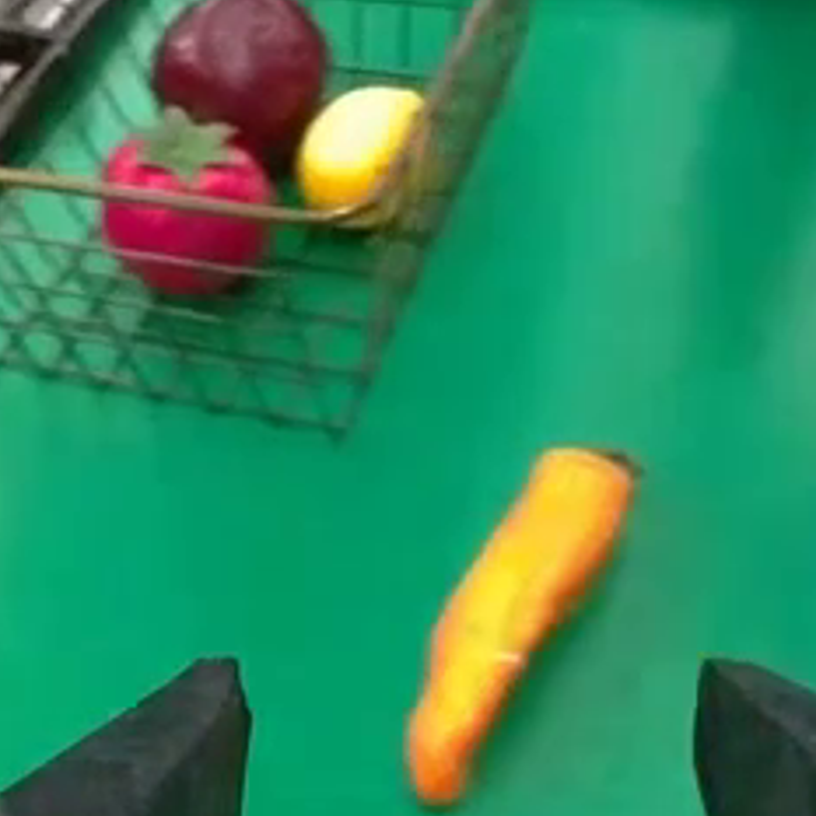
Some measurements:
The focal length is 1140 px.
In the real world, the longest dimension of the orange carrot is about 5 in.
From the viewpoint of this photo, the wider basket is 23 in away.
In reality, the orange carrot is 1 in wide.
